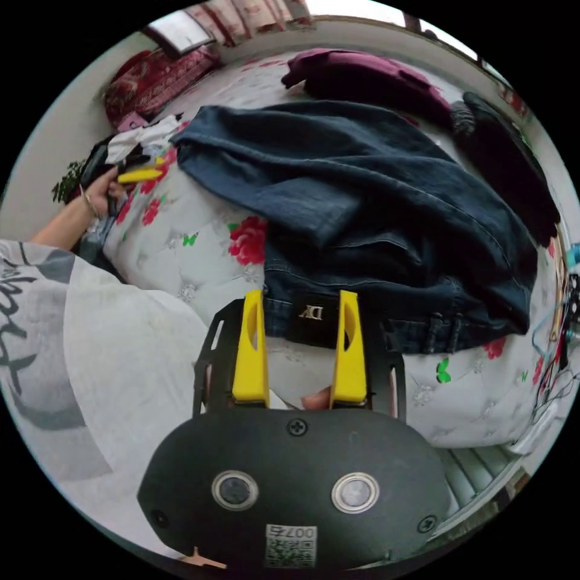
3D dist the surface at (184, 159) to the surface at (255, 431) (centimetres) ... 55
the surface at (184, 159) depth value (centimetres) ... 31
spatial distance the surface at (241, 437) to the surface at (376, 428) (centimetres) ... 4
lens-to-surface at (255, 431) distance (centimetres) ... 4
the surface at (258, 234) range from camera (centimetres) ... 23
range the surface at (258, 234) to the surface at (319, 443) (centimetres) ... 24
